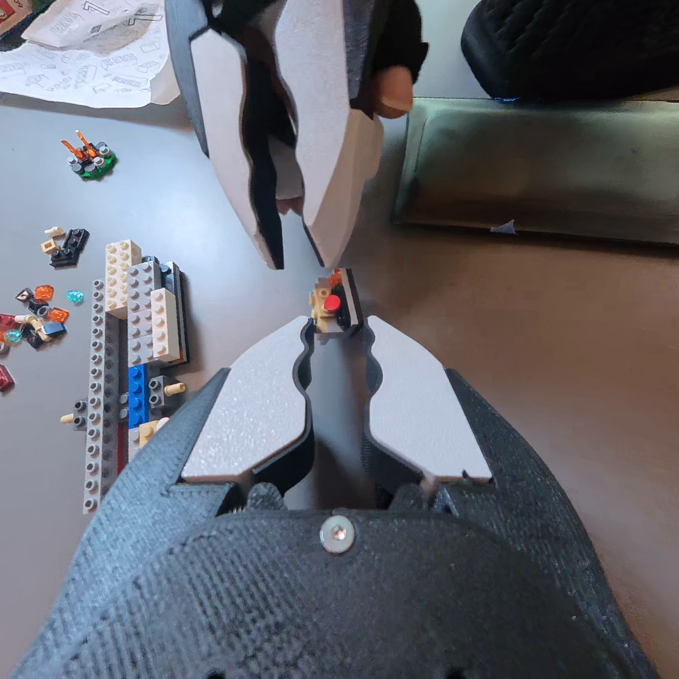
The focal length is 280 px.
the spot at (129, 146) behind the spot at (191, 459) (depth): 0.165 m
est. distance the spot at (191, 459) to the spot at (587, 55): 0.321 m
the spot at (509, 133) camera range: 0.181 m
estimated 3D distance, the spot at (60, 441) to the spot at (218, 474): 0.160 m
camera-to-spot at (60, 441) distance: 0.157 m
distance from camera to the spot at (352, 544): 0.049 m
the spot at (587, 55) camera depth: 0.191 m
